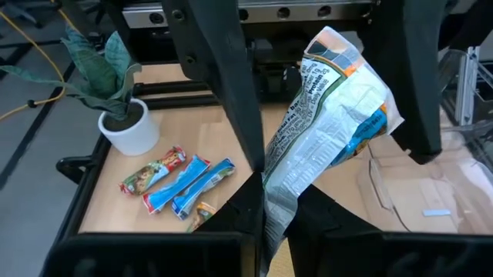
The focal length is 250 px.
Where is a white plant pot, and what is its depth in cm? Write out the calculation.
Position in the image: (134, 141)
Edges: (109, 140), (150, 117)
Apparent span = √((150 - 109)² + (140 - 117)²) = 47 px
Real span ≈ 8.7 cm
Depth = focal length × real span / apparent span = 250 × 8.7 / 47 = 46.3 cm
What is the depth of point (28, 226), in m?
1.40
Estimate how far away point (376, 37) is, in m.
0.12
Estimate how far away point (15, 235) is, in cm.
137.6
